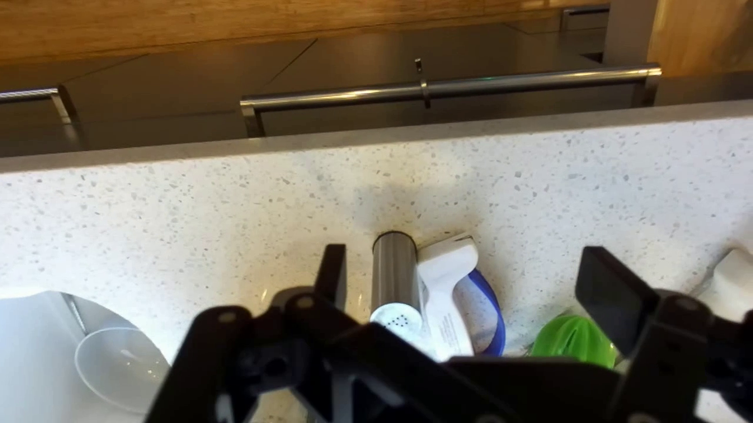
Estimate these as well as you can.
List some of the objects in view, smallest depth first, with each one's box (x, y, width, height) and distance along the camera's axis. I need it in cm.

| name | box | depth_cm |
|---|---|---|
| white plastic handheld device | [417, 233, 61, 128] | 31.7 |
| green citrus juicer | [530, 315, 87, 54] | 33.0 |
| blue strap | [468, 269, 37, 88] | 35.6 |

